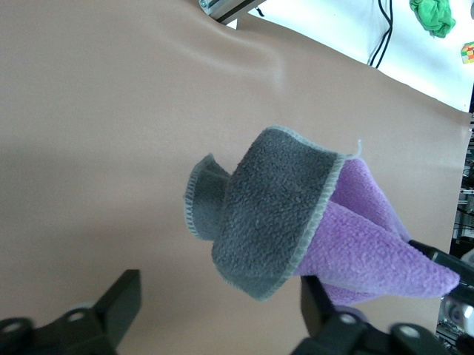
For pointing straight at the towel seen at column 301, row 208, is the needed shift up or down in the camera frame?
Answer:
up
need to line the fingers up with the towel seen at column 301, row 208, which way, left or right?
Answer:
right
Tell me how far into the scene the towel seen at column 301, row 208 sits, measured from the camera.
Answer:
approximately 12.4cm
